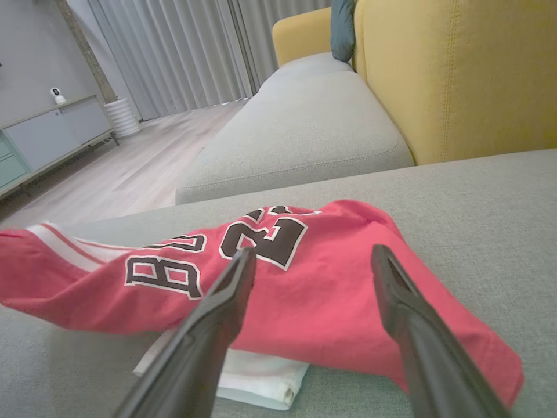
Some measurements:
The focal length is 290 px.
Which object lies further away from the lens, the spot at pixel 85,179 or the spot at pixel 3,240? the spot at pixel 85,179
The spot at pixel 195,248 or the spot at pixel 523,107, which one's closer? the spot at pixel 195,248
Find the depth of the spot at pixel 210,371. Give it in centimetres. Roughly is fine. 7 cm
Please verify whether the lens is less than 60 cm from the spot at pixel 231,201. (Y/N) Y
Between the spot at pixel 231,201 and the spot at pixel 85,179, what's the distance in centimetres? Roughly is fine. 232 cm
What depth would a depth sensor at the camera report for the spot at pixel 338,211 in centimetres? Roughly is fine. 24 cm
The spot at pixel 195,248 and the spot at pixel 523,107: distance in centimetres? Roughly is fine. 54 cm
